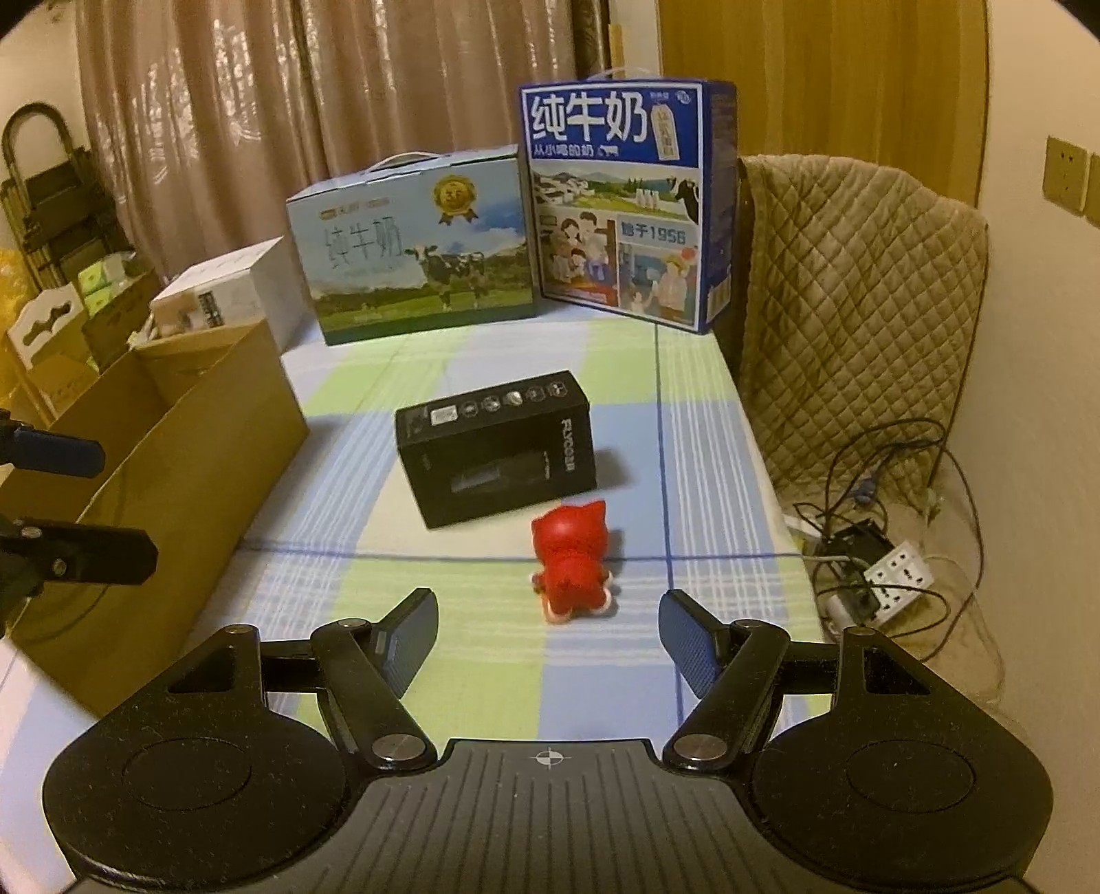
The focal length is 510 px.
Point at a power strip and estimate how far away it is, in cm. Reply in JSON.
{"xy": [903, 566], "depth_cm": 55.4}
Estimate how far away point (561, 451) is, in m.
0.345
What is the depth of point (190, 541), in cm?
30.6
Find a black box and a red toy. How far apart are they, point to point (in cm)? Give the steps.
Black box: pixel (513, 445), depth ≈ 33.3 cm
Red toy: pixel (570, 535), depth ≈ 30.1 cm
Gap in the image plane ≈ 6.5 cm
Depth gap = 33.3 − 30.1 = 3.2 cm
Straight-line distance = √(gap in the image plane² + depth gap²) = √(6.5² + 3.2²) = 7.2 cm
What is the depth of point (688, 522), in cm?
34.7
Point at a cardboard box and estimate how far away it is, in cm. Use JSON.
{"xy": [632, 162], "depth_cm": 44.7}
